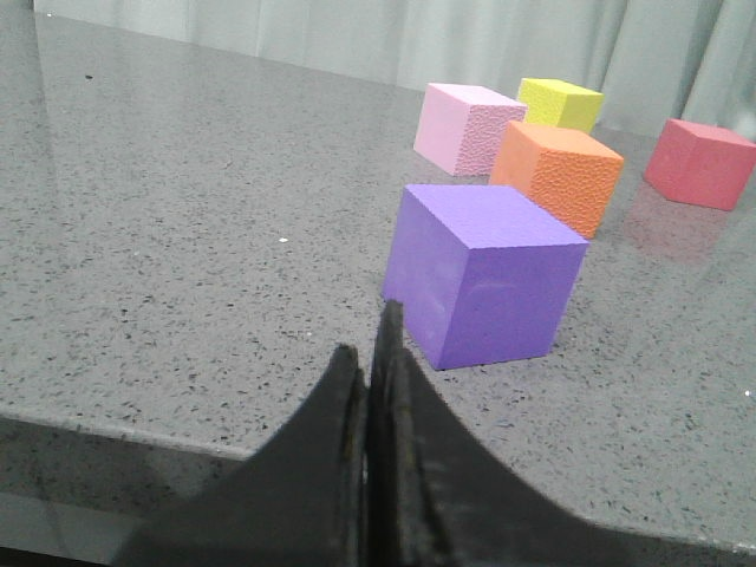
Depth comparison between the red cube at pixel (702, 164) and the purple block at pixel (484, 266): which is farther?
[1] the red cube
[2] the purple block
1
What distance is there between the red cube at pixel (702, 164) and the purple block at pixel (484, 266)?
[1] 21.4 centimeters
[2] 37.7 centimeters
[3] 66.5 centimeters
2
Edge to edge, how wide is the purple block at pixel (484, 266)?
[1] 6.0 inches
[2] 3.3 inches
2
